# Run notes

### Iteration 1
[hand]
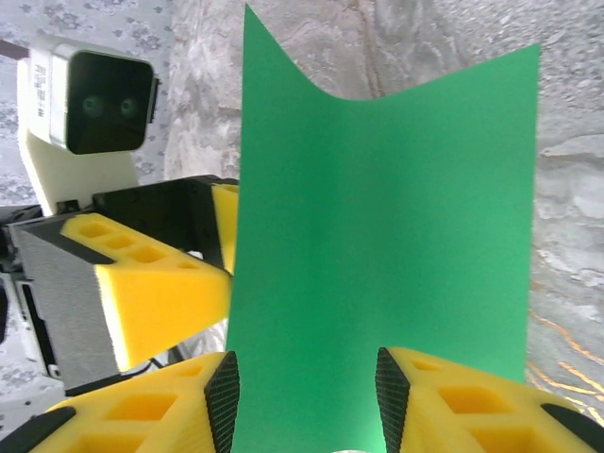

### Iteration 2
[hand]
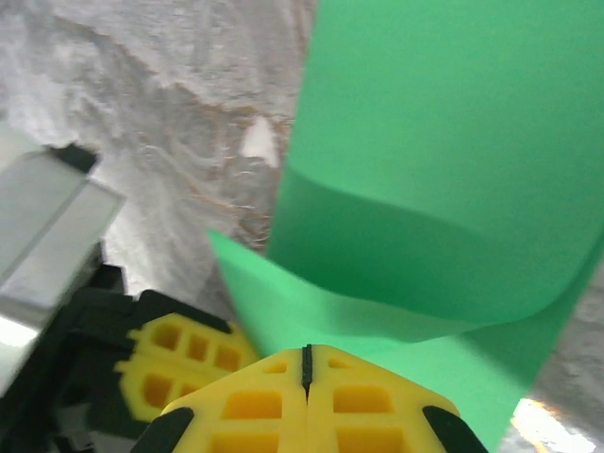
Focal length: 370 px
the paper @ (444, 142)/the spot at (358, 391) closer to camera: the spot at (358, 391)
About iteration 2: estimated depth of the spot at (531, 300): 8.9cm
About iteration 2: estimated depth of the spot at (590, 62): 7.7cm
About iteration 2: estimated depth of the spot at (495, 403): 9.7cm
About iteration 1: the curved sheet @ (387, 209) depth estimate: 18.7cm
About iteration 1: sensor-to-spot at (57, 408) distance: 6.4cm
